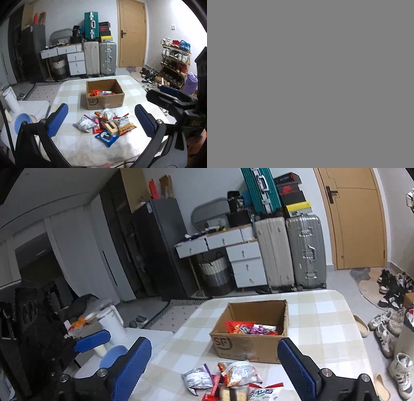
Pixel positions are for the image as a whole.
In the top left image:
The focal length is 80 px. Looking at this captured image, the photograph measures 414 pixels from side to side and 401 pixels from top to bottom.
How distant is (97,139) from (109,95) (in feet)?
0.787

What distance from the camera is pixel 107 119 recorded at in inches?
13.93

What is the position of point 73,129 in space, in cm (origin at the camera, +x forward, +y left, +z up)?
(34.4, 14.2, -24.6)

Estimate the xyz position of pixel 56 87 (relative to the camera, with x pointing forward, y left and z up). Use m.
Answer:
(1.509, 0.947, -0.108)

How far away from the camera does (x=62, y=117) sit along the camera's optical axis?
8.4 cm

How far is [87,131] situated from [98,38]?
5.461 feet

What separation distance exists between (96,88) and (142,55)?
260.6 cm

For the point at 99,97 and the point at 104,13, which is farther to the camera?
the point at 104,13

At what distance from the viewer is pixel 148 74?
1847mm

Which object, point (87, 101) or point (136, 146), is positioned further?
point (87, 101)

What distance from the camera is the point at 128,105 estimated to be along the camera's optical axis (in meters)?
0.489

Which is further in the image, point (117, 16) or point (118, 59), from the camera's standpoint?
point (118, 59)

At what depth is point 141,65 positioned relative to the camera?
268.2cm

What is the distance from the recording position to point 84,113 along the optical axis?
0.442m

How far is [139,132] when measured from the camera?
1.030 ft

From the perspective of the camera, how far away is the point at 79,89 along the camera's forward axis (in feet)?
2.148

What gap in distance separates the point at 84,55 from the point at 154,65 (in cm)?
212.5
